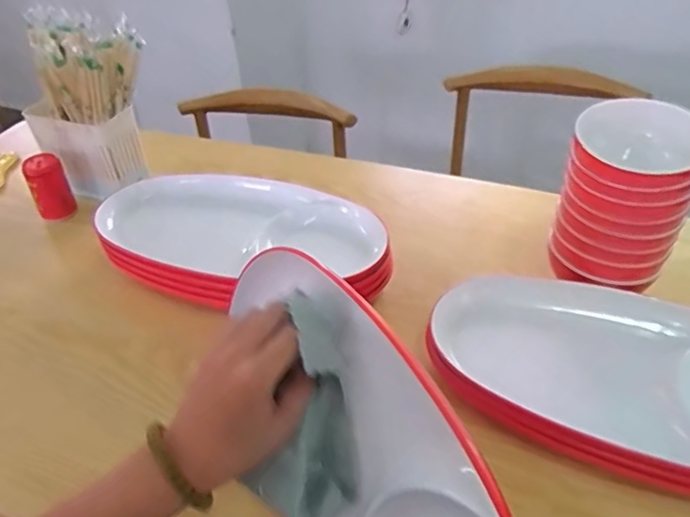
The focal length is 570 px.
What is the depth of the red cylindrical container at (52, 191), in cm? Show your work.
Opposite edges: (36, 154), (62, 219)
Physical span ≈ 9.4 cm
Apparent span = √((62 − 36)² + (219 − 154)²) = 70 px
Distance = focal length × physical span ÷ apparent span = 570 × 9.4 ÷ 70 = 76.5 cm
